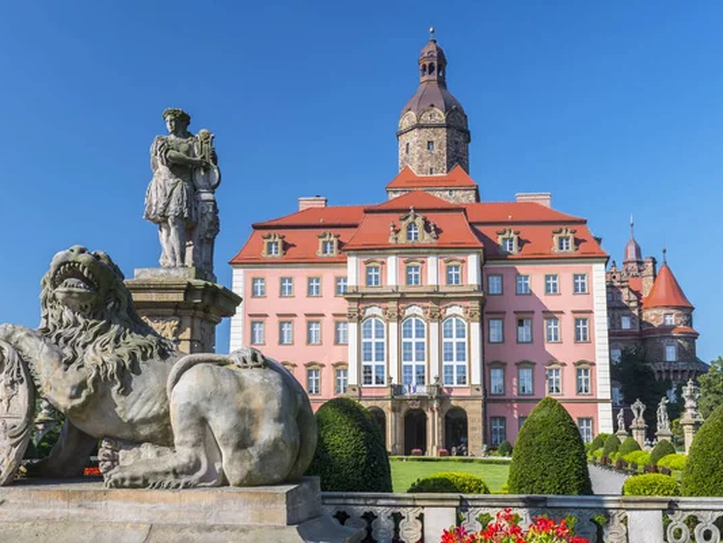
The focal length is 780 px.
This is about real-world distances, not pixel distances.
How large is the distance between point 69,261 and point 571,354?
47.4 metres

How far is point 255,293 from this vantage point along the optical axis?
167 ft

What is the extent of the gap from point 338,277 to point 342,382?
675 centimetres

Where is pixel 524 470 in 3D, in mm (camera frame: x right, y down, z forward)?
(2409, 2943, 11636)

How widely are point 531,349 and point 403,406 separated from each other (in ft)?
31.9

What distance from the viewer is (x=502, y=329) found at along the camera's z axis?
49.6 metres

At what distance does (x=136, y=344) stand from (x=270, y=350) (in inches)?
1840

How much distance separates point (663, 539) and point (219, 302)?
497 cm

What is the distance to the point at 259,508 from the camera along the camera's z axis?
3.93 m

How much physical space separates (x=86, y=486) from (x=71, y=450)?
46 centimetres

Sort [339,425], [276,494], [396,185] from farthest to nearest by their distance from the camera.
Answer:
[396,185] → [339,425] → [276,494]

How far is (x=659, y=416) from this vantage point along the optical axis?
1632 inches

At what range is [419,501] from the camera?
732 centimetres

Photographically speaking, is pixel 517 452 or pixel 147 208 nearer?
pixel 147 208

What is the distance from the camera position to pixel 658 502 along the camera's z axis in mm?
7133

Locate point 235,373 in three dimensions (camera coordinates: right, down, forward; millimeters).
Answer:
(-681, 553, 4210)

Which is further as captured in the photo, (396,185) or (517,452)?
(396,185)

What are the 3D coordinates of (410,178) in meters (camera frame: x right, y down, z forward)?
(3.66, -6.96, 58.71)

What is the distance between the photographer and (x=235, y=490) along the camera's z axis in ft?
13.0

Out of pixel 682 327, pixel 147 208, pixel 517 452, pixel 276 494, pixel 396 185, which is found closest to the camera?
pixel 276 494

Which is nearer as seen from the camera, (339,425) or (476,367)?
(339,425)

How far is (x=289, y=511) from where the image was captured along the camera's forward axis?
398cm

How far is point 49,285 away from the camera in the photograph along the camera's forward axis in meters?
4.37
